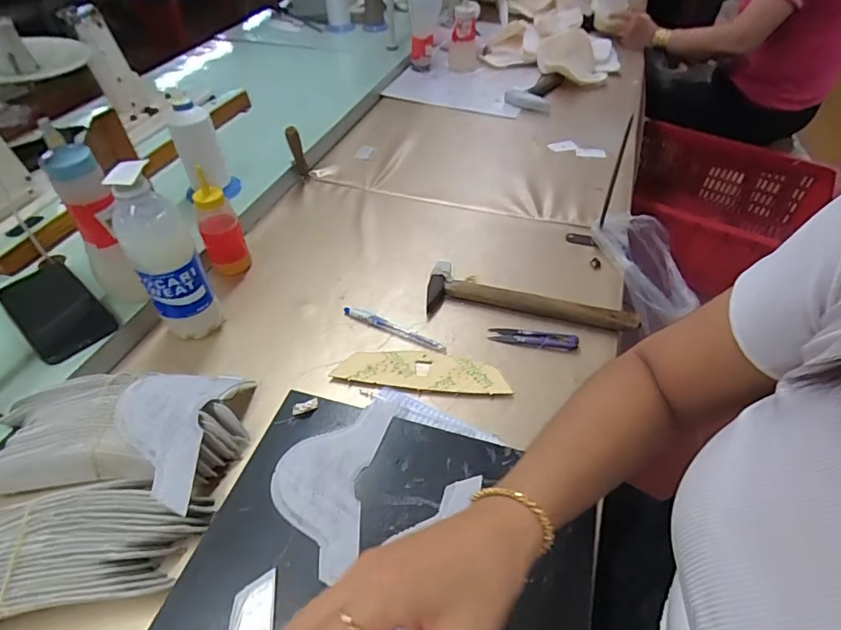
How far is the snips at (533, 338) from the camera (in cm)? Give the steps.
Endpoints: (490, 333), (578, 343)
Real span: about 10.3 cm
Span in the image = sqrt((578 - 490)^2 + (343 - 333)^2) = 89 px
Focal length: about 490 px
Depth = focal length * real span / span in the image = 490 * 10.3 / 89 = 56.7 cm
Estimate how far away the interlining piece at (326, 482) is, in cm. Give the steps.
Endpoints: (377, 400), (327, 586)
Real span: about 17.0 cm
Span in the image = sqrt((377 - 327)^2 + (586 - 400)^2) = 193 px
Depth = focal length * real span / span in the image = 490 * 17.0 / 193 = 43.2 cm
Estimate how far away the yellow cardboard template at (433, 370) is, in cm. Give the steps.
Endpoints: (330, 372), (511, 387)
Real span: about 20.0 cm
Span in the image = sqrt((511 - 330)^2 + (387 - 372)^2) = 182 px
Depth = focal length * real span / span in the image = 490 * 20.0 / 182 = 53.8 cm
